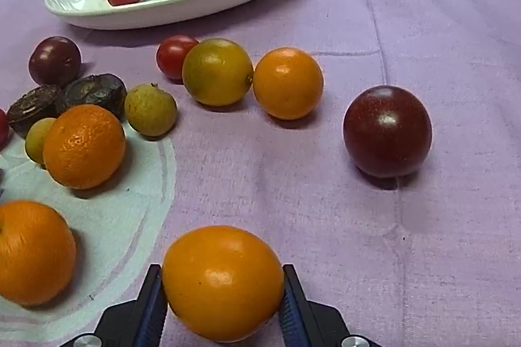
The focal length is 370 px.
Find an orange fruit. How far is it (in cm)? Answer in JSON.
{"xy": [222, 278], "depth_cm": 9.8}
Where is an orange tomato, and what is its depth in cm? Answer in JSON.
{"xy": [289, 82], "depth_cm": 17.5}
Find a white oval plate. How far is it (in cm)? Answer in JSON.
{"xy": [88, 0], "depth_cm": 34.1}
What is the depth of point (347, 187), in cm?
16.3
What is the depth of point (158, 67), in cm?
24.7
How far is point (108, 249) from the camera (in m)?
0.162
